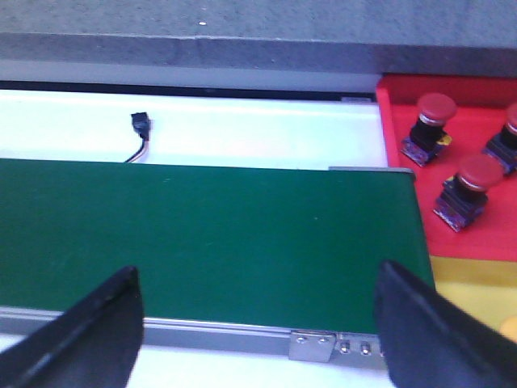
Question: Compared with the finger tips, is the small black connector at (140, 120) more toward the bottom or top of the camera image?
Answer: Top.

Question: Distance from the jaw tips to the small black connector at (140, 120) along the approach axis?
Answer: 39.7 cm.

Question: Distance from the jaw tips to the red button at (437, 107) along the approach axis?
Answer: 30.6 cm.

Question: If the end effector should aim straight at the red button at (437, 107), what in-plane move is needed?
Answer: 17.6 cm to the right, then 0.3 cm up.

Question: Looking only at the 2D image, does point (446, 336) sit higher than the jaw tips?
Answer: No.

